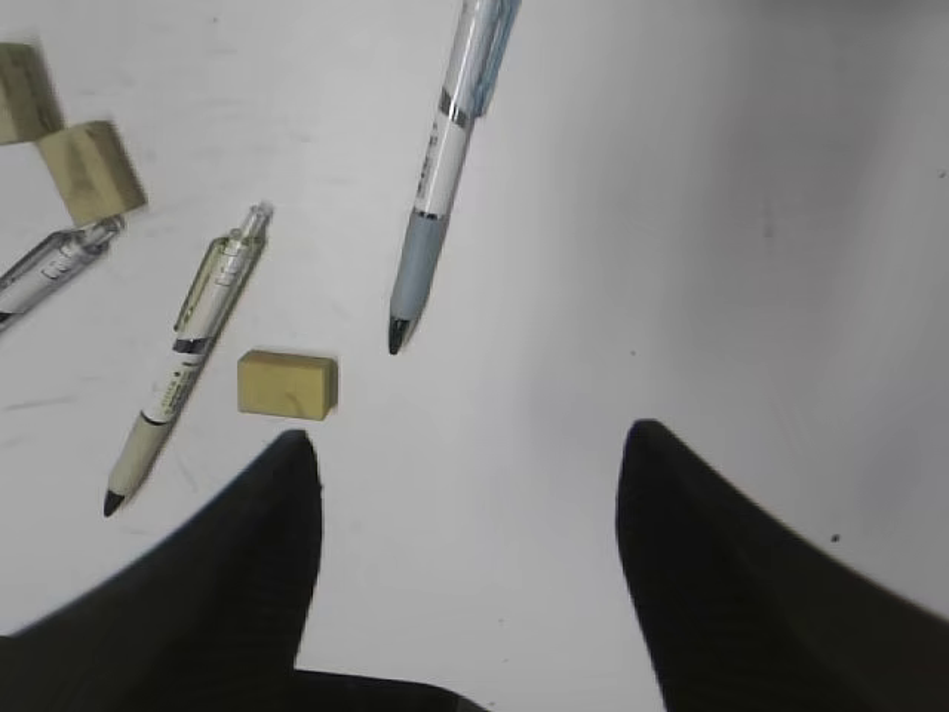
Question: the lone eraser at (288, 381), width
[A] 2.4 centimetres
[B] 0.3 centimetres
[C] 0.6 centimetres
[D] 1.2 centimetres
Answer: A

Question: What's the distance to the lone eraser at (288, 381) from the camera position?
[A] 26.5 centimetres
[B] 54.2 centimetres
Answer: A

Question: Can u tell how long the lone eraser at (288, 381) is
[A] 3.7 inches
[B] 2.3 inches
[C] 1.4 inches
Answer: C

